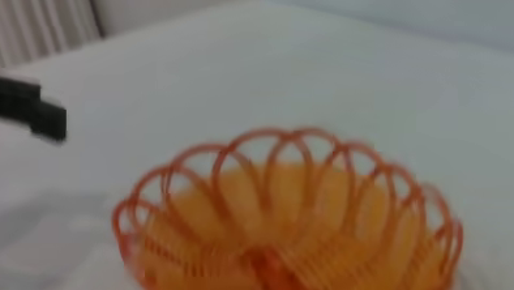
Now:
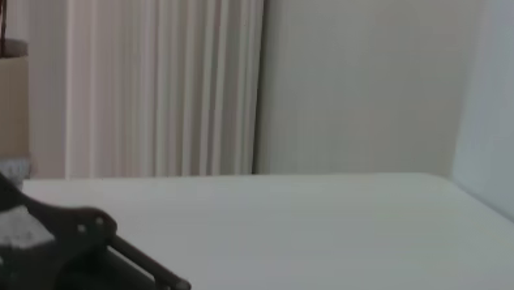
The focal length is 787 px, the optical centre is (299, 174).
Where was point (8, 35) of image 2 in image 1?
out of view
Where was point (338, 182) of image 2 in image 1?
[168, 28]
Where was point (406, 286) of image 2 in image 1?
[237, 77]
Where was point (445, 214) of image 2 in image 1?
[262, 23]
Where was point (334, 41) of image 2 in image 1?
out of view
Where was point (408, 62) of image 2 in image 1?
out of view
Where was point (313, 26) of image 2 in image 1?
out of view
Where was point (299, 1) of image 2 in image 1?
out of view
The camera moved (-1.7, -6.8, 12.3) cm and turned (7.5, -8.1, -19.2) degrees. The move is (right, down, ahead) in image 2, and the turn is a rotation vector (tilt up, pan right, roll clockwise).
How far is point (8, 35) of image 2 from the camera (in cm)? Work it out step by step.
Same point in image 1: out of view, so can't triangulate
Estimated depth ≈ 235.4 cm
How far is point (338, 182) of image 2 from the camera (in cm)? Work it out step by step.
Same point in image 1: (168, 28)
Lens distortion: small
Corrected for the turn = (168, 28) rotated by (-7.5, 8.1, 19.2) degrees = (317, 116)
Shift in y = 116 − 182 = -66 px
Pixels from centre = 116 − 174 = -58 px
Depth = (focal length × move down − pixels from centre × move ahead) ÷ shift = (787 × (-6.8) − (-58) × 12.3) ÷ (-66) = (-5351.6 − (-713.4)) ÷ (-66) = -4638.2 ÷ (-66) = 70.3 cm
